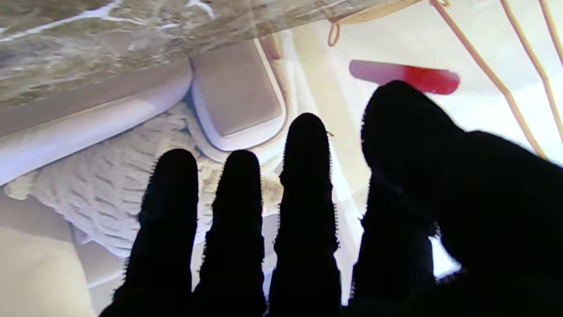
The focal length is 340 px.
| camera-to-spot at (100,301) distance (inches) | 13.9 |
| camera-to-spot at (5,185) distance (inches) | 15.0 |
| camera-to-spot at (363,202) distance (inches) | 15.1 |
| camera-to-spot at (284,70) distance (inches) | 15.8 |
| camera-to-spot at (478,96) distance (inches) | 16.6 |
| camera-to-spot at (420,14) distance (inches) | 17.1 |
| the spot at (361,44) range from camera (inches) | 16.6 |
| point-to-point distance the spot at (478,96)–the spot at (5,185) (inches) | 22.3 |
